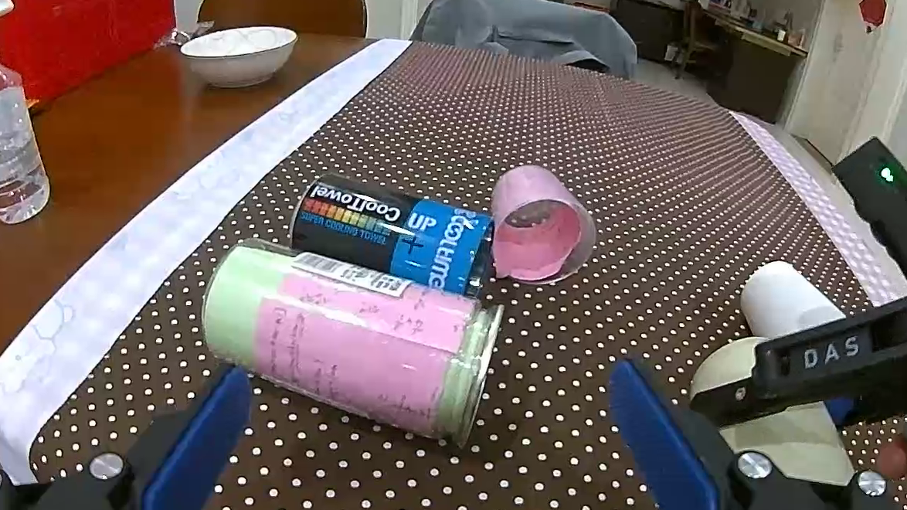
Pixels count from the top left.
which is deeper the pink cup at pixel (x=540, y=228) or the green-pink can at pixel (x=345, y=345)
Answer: pink cup
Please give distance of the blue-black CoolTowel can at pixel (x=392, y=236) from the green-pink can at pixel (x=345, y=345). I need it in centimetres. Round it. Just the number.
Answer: 8
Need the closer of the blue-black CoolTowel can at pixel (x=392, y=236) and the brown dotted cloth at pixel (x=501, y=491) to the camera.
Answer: brown dotted cloth
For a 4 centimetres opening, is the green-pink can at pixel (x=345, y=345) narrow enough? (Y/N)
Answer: N.
